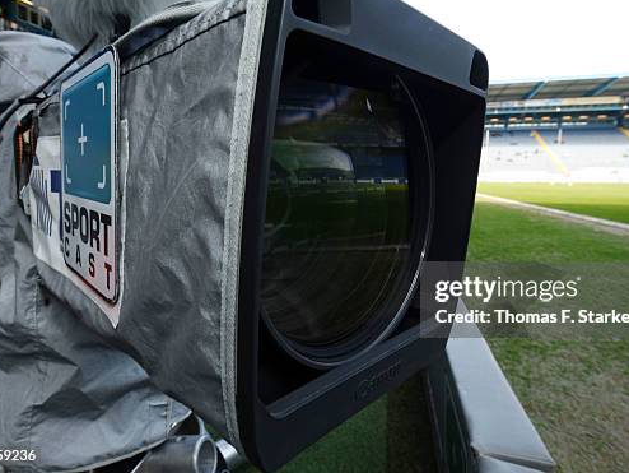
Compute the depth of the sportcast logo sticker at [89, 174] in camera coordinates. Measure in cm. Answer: The depth is 33 cm.
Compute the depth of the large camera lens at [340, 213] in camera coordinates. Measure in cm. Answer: The depth is 39 cm.
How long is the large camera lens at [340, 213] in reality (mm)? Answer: That's around 218 mm.
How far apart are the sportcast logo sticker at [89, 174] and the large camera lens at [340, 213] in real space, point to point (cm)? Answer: That's roughly 18 cm.
